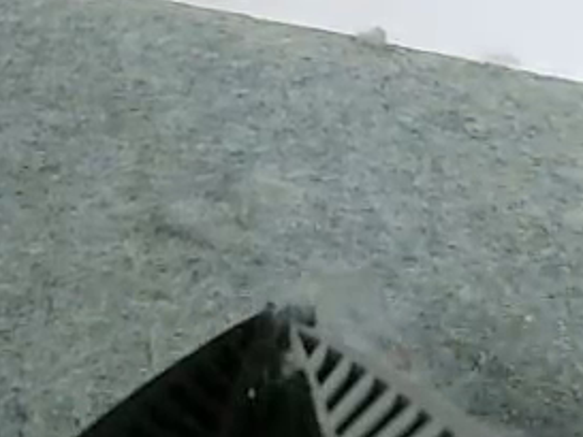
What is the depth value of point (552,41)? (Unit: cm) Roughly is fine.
Roughly 46 cm from the viewpoint.
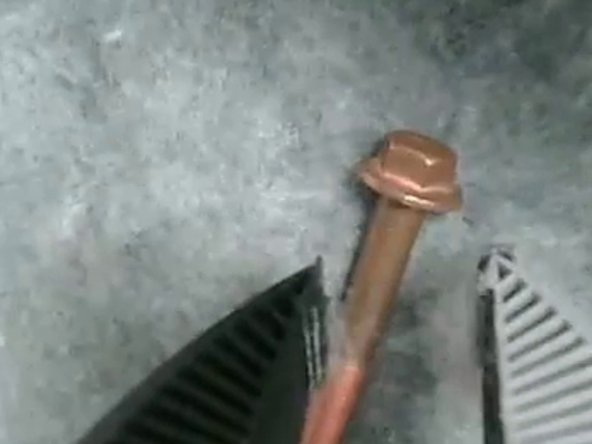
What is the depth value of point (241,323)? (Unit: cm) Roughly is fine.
Roughly 12 cm from the viewpoint.
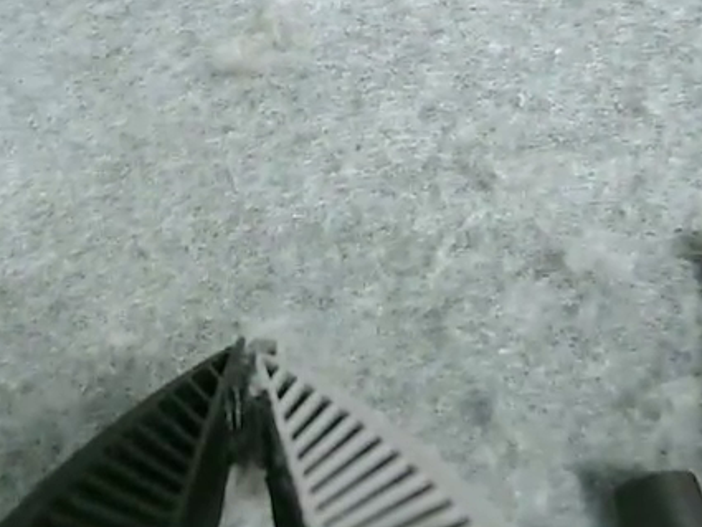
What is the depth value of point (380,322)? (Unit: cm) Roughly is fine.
Roughly 21 cm from the viewpoint.
